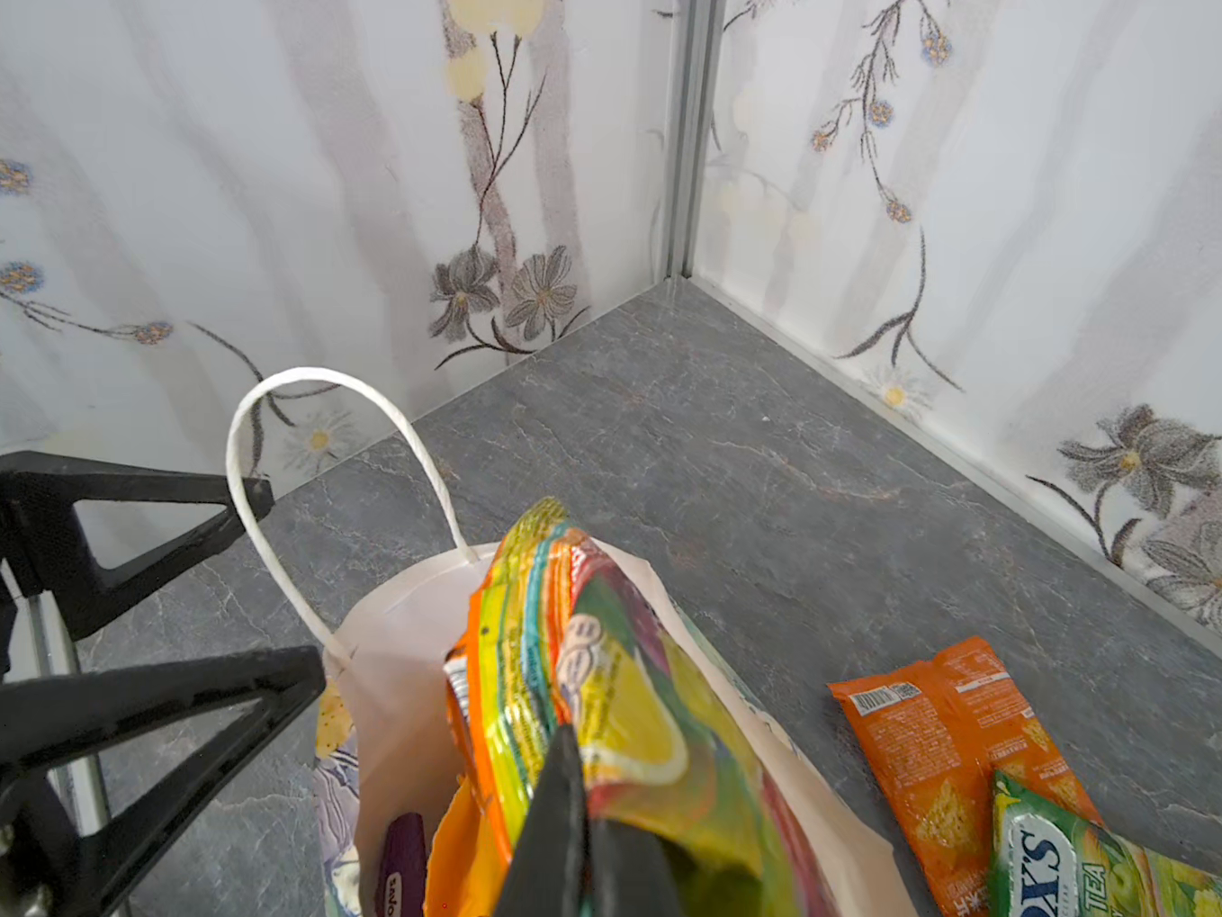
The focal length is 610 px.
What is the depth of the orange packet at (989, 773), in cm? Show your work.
Actual size ~ 12.0 cm
Edges: (897, 817), (1054, 743)
Size in the image = sqrt((1054 - 897)**2 + (817 - 743)**2) = 174 px
Depth = focal length * actual size / size in the image = 610 * 12.0 / 174 = 42.1 cm
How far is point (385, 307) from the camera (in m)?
0.595
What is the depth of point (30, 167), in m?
0.375
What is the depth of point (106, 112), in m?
0.383
